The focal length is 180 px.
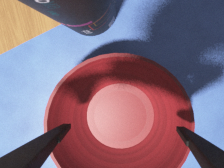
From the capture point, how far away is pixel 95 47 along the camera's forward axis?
187 millimetres

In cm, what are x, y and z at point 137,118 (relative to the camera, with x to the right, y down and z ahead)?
(2.8, 3.7, 19.0)

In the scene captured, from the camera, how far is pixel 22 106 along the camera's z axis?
0.664 ft

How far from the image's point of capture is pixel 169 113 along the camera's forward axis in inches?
6.88

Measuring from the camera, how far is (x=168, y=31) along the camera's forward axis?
0.585 ft

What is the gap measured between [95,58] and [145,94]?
6.9cm

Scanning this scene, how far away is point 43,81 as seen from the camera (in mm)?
196

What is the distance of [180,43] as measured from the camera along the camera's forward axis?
0.179 metres

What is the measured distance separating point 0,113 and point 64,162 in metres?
0.094

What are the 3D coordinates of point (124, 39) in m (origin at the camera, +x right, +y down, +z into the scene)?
(0.014, -0.048, 0.183)

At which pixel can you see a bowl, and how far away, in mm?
[119,123], 193 mm

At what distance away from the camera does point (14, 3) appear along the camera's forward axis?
188 millimetres

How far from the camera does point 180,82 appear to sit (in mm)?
185
